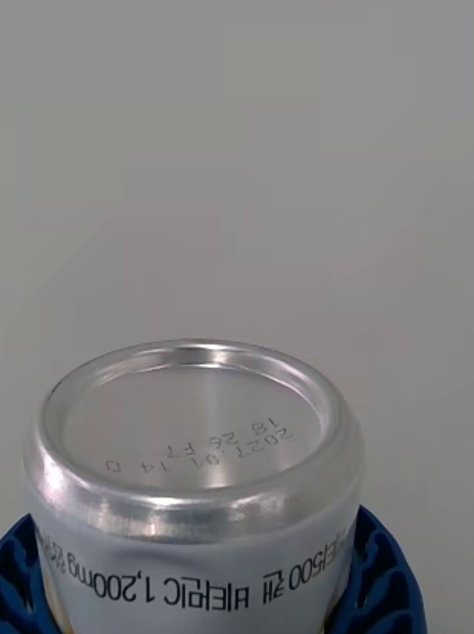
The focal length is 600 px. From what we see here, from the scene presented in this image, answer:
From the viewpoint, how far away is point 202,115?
221 millimetres

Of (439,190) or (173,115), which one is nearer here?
(439,190)

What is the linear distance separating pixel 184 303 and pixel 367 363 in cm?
7.8

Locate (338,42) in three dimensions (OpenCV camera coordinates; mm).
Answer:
(33, -89, 195)

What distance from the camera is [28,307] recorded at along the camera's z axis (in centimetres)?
28.9

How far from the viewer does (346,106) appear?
202 mm

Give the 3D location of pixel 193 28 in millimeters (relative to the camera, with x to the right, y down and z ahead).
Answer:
(-16, -103, 212)

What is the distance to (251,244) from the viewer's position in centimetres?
23.3

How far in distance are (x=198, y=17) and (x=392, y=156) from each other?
8.4 centimetres

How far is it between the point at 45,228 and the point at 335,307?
0.136 m

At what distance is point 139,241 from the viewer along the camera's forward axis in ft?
0.825

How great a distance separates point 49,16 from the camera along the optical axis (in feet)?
0.764

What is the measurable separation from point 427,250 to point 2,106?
0.617 ft

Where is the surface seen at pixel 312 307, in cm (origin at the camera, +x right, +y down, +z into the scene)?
(2.8, -0.4, 23.2)

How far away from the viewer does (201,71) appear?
0.215 meters

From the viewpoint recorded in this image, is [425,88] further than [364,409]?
No

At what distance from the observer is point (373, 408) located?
238mm

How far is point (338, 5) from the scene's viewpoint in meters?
0.192

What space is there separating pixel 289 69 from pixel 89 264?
0.121 m

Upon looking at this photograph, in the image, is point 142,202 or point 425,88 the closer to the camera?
point 425,88

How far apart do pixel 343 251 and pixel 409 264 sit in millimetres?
23
